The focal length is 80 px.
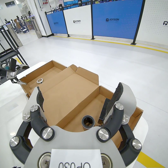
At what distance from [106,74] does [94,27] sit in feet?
6.213

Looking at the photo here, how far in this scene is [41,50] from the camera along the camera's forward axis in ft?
9.535

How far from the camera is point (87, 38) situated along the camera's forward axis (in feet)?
9.479

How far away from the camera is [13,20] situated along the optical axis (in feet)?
11.248

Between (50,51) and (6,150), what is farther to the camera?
(50,51)

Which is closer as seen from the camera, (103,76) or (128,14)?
(103,76)

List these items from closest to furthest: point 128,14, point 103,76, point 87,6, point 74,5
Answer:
point 103,76 < point 128,14 < point 87,6 < point 74,5

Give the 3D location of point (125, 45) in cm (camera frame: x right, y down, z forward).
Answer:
(116.0, -107.9, 220.1)

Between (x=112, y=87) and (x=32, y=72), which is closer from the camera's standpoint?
(x=32, y=72)

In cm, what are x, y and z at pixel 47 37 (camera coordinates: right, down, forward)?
(-200.4, -249.5, 398.2)

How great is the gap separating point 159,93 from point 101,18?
233.4cm

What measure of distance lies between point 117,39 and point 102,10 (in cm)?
91.8

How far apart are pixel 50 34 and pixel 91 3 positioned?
2.815 m

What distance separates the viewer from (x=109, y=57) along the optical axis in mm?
1915

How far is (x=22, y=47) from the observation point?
11.744ft

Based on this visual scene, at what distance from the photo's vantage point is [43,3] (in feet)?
10.012

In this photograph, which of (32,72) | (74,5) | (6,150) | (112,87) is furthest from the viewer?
(74,5)

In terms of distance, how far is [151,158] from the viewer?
657 mm

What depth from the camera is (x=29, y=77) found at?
22.75 inches

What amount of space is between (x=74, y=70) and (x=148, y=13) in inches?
89.57

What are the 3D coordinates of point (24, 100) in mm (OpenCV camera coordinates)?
(-385, 111, 463)

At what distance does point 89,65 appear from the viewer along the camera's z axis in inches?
71.52

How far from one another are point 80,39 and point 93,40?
63.3cm
